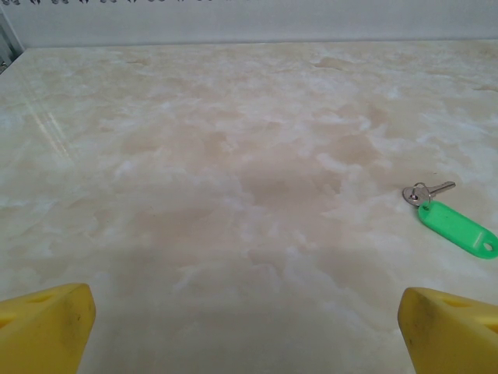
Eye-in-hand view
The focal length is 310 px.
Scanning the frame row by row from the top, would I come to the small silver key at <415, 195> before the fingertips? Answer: yes
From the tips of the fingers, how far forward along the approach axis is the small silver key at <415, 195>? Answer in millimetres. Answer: 118
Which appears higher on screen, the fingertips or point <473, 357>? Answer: the fingertips
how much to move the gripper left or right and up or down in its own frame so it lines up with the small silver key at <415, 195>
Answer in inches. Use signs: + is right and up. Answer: (4.6, -0.9)
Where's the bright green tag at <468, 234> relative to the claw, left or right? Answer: right
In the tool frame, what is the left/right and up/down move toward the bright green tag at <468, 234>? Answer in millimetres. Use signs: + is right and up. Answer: (135, -33)
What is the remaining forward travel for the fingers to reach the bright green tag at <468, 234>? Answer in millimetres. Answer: 85
